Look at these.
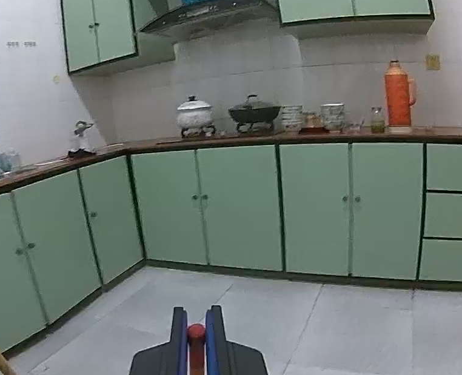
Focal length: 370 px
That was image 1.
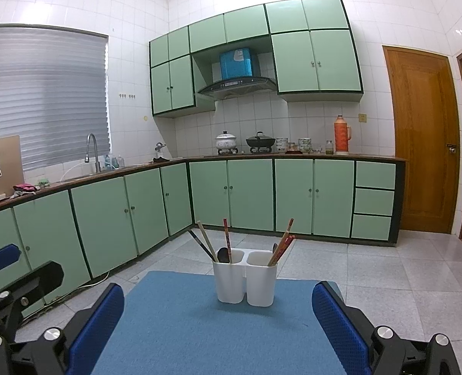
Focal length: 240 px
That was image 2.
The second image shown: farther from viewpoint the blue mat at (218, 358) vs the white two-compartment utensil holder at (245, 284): the white two-compartment utensil holder
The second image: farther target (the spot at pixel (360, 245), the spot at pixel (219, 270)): the spot at pixel (360, 245)
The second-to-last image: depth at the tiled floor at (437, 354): 1.19 meters
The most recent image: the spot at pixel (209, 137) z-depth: 2.90 meters
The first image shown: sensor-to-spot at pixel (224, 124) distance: 2.50 meters
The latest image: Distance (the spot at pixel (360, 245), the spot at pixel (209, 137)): 2.11 meters
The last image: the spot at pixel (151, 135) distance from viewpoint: 2.67 meters
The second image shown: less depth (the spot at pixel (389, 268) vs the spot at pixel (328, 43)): the spot at pixel (389, 268)
